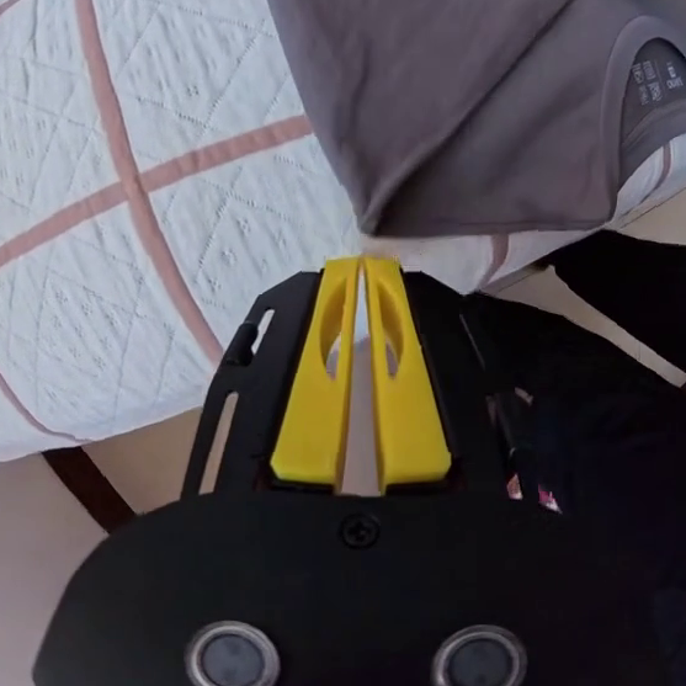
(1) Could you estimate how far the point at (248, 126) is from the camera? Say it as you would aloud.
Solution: Twenty-seven centimetres
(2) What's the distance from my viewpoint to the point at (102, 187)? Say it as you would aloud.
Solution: Twenty-seven centimetres
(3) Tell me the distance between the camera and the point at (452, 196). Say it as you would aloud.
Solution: Thirty-two centimetres
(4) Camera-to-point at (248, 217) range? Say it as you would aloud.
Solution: Thirty-one centimetres
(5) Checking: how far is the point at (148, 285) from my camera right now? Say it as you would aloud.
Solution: Thirty-two centimetres
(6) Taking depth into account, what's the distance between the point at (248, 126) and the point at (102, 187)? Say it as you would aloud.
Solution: Sixteen centimetres
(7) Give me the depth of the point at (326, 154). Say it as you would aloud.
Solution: Twenty-nine centimetres
